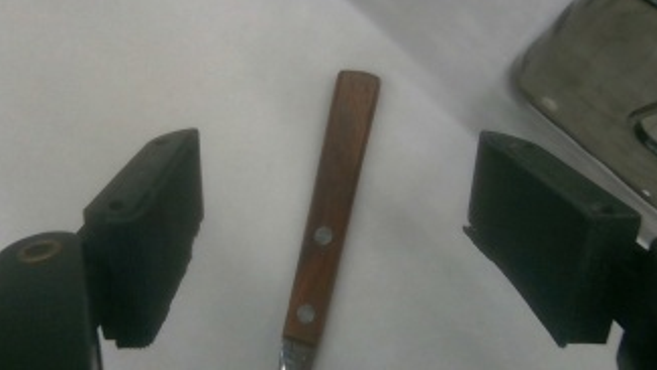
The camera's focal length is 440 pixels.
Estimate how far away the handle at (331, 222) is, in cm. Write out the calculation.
Physical size ≈ 1.3 cm
Opposite edges: (309, 217), (346, 226)
Size in pixels = √((346 − 309)² + (226 − 217)²) = 38 px
Distance = focal length × physical size ÷ size in pixels = 440 × 1.3 ÷ 38 = 15.1 cm
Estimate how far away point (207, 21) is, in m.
0.186
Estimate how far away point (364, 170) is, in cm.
16.6
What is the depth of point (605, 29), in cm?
10.7
